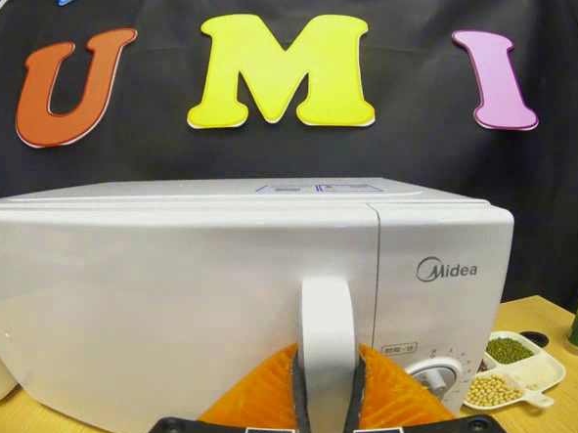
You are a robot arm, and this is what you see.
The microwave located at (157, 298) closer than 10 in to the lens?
Yep.
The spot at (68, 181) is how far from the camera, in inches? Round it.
Around 20 in.
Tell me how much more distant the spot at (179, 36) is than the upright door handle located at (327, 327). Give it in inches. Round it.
Around 16 in.
